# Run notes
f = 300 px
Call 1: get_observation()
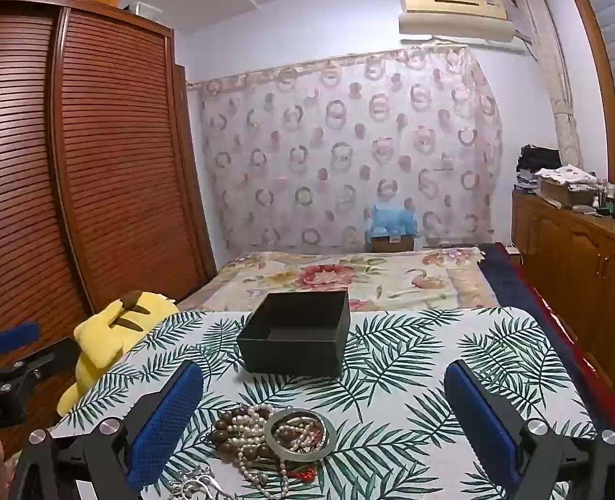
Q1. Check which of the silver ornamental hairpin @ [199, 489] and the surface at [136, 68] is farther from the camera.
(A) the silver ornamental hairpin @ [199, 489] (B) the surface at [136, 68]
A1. B

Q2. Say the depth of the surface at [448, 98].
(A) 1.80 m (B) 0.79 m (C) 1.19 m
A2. A

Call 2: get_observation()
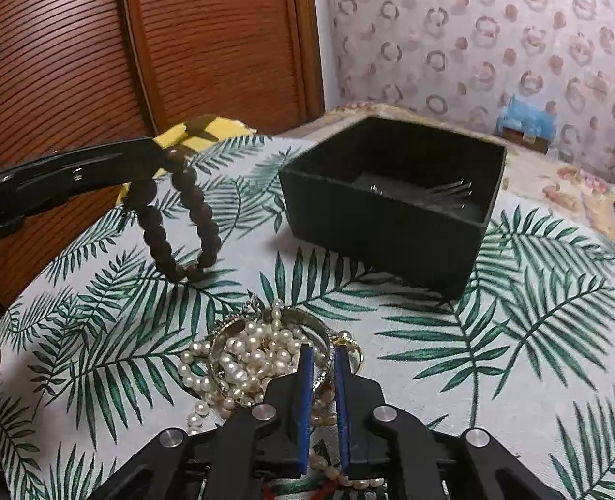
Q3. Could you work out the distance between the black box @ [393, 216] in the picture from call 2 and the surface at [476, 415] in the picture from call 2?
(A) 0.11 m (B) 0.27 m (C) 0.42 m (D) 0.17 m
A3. A

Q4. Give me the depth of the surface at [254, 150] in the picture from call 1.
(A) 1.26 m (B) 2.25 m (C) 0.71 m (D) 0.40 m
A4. B

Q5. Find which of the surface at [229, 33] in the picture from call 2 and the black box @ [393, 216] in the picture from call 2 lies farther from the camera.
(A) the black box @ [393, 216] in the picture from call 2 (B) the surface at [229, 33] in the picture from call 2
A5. B

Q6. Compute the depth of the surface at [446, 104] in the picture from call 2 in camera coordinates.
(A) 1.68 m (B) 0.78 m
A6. A

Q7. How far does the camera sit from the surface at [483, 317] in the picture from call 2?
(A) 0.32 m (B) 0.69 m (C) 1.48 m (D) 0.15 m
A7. D

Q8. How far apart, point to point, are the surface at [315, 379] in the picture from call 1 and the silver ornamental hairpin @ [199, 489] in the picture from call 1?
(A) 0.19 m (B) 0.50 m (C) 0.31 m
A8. A

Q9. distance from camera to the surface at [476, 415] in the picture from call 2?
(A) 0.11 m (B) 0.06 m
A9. A

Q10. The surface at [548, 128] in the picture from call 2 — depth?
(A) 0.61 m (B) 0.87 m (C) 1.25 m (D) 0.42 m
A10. C

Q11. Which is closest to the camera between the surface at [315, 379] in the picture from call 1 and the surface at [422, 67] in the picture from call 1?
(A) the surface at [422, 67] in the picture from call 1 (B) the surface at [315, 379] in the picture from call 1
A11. B

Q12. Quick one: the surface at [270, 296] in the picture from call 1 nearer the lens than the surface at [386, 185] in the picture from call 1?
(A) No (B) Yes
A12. B

